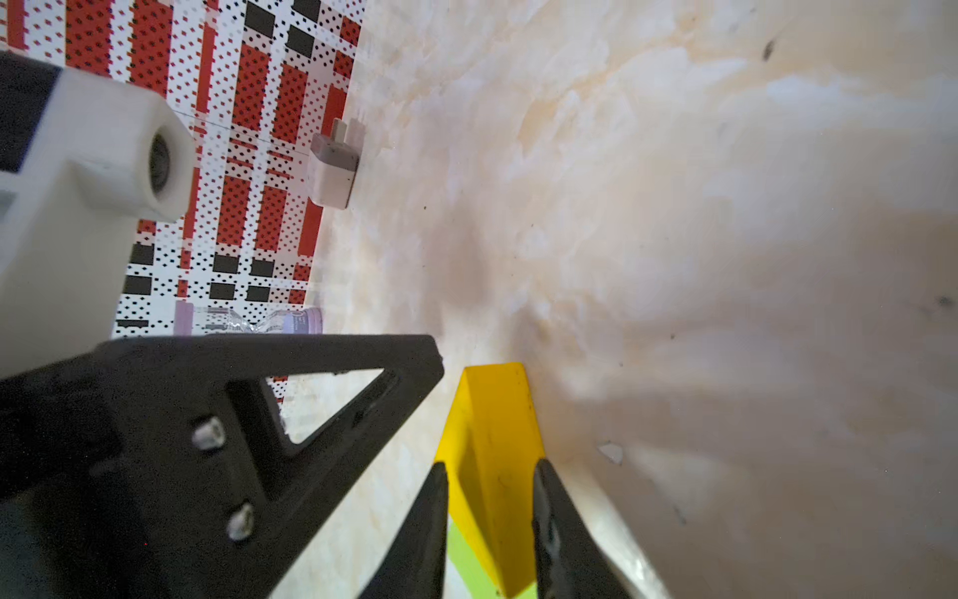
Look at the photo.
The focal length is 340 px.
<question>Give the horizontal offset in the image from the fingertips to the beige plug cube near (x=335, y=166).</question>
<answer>left 11.2cm</answer>
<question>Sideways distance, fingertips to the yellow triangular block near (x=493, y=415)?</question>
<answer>right 0.3cm</answer>
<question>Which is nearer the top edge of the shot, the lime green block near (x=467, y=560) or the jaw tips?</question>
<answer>the jaw tips</answer>
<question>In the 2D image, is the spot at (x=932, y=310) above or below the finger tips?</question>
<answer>above</answer>
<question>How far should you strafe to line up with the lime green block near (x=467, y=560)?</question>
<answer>left 0.5cm</answer>
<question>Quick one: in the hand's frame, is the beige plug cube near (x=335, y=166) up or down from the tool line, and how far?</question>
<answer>up 5.6cm</answer>
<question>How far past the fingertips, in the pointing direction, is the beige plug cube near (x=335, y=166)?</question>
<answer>~20.4cm</answer>
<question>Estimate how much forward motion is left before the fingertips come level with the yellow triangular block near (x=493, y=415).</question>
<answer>~1.6cm</answer>
